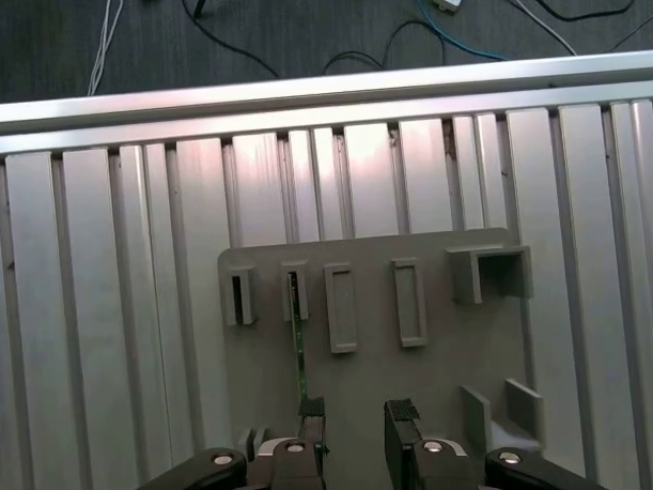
Is the separation between the spot at pixel (522, 472) and the camera under 6 cm? Answer yes or no.
Answer: no
Kindly provide the distance between the spot at pixel (647, 273) and the spot at pixel (488, 50). I need it in centimetres. Number only.
Answer: 105.4
Measure how much further back the spot at pixel (93, 19) is relative to the spot at pixel (239, 118). I need it in centimetres. Number only.
Answer: 84.1
How far back from the lens is the spot at pixel (647, 273)? I need it in centimetres. Number only.
Answer: 30.6
Work out whether the spot at pixel (197, 126) or the spot at pixel (183, 31) is the more distant one.
Answer: spot at pixel (183, 31)
